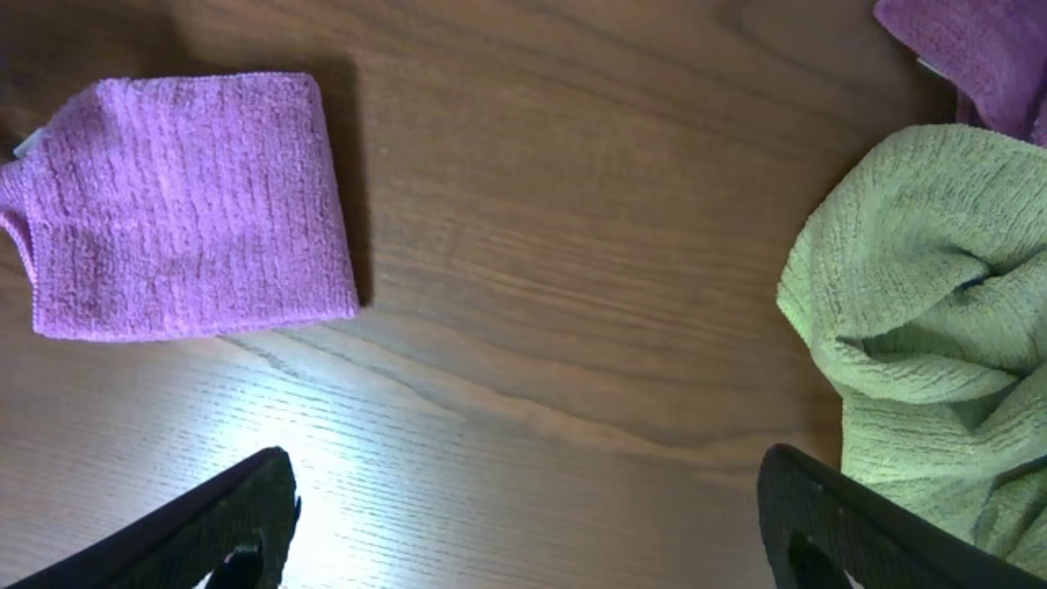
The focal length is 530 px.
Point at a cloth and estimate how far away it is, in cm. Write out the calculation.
Position in the image: (172, 210)
Edge pixels: (157, 79), (187, 336)
Span in pixels = √((187 − 157)² + (336 − 79)²) = 259 px
Real span ≈ 12.5 cm
Depth = focal length × real span / span in pixels = 530 × 12.5 / 259 = 25.6 cm
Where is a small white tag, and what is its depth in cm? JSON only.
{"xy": [30, 141], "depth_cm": 25.4}
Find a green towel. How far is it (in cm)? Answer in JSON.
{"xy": [913, 285], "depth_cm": 26.9}
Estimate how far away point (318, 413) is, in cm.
30.7
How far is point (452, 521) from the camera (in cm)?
31.4
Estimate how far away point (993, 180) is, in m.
0.264
